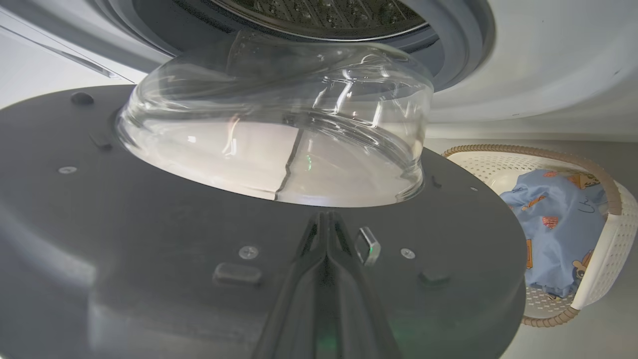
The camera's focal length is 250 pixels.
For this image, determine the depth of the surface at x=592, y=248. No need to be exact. 27 centimetres from the camera.
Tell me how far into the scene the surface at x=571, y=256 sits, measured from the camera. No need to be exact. About 29 centimetres.
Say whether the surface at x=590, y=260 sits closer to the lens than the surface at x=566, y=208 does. yes
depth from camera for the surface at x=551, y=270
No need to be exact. Depth: 32 centimetres.
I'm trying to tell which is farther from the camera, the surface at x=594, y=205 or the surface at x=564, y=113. the surface at x=594, y=205
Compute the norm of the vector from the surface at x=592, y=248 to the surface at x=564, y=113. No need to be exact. That's roughly 17 centimetres.
